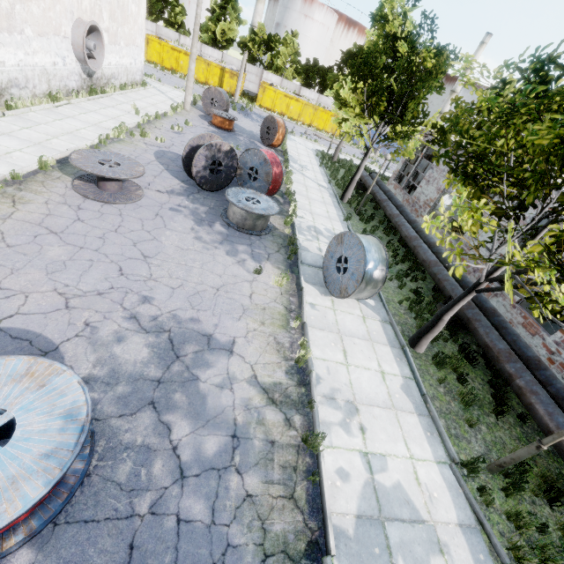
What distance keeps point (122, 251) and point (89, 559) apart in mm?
6093

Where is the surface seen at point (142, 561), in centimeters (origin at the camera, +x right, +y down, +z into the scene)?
(-169, 338, 341)

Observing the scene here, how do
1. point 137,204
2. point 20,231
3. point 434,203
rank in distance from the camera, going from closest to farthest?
point 20,231 → point 137,204 → point 434,203

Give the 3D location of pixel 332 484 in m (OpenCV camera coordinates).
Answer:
(0.86, 3.44, 4.79)

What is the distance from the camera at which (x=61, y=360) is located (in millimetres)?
4840

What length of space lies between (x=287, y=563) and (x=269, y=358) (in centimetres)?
332

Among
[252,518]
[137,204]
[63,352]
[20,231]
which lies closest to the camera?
[252,518]

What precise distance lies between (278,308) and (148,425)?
4138mm

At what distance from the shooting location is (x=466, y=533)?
4910mm

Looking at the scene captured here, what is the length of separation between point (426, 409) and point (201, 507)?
5385 millimetres

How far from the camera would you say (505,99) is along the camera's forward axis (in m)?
4.83

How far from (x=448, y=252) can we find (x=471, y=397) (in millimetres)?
4046

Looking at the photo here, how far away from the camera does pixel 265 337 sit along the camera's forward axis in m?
6.80

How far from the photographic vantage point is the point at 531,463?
659 centimetres

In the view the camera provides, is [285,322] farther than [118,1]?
No

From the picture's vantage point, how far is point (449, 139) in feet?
18.1

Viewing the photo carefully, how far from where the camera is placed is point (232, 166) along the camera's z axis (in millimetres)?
11906

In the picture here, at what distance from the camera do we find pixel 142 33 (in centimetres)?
2123

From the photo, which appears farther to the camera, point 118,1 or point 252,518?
point 118,1

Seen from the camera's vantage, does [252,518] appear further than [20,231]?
No

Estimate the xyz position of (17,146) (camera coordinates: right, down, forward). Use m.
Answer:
(-9.02, -4.61, 9.61)

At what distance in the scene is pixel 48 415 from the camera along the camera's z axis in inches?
137

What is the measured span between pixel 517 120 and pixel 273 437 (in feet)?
22.8
